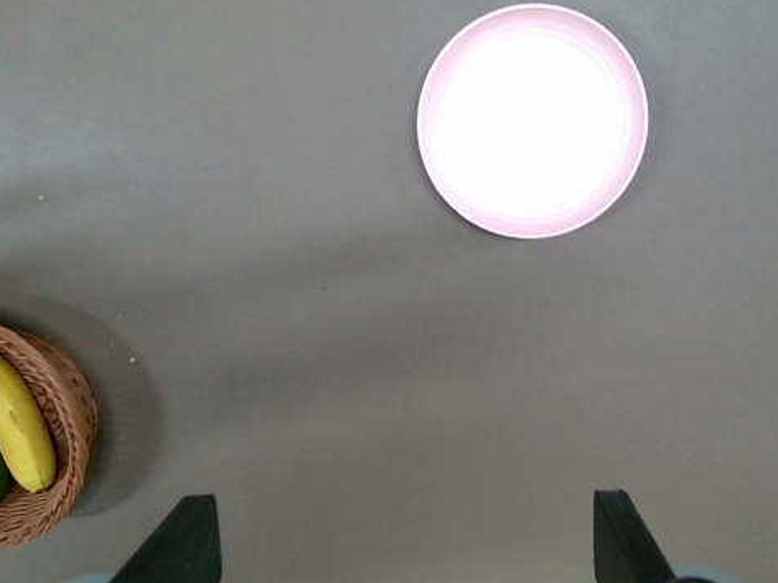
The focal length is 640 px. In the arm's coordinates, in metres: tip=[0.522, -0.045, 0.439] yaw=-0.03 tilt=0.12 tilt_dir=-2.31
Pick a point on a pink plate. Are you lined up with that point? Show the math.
Pink plate: at (531, 121)
Going straight down, the gripper lands at: (470, 236)
Offset right in the picture ≈ 0.055 m
Offset up in the picture ≈ 0.105 m
Picture right, in the arm's axes = (cos(yaw), sin(yaw)) = (cos(-0.03), sin(-0.03)) = (1.000, -0.030)
Picture up, in the arm's axes = (-sin(yaw), cos(yaw)) = (0.030, 1.000)
Move = offset right · picture right + offset up · picture up = 0.055 · (1.000, -0.030) + 0.105 · (0.030, 1.000) = (0.058, 0.103) m
Target = tip + move = (0.522, -0.045) + (0.058, 0.103) = (0.580, 0.058) m
Distance to move = √(0.058² + 0.103²) = 0.118 m
Lined up (within 0.02 m)? 0.118 ≥ 0.02, so no
